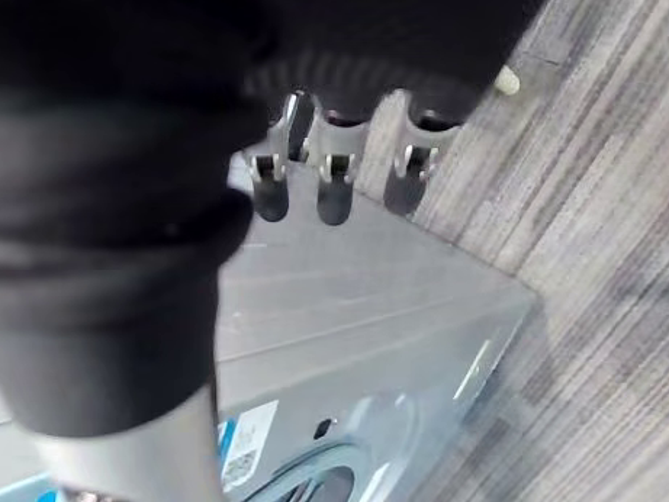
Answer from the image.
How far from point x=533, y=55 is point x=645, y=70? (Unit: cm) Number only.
12.9
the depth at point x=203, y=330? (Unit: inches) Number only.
2.6
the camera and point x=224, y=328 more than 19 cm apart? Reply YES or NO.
YES.
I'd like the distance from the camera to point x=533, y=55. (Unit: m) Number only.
0.588
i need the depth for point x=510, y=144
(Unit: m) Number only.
0.617
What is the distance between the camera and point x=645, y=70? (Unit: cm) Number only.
51.7
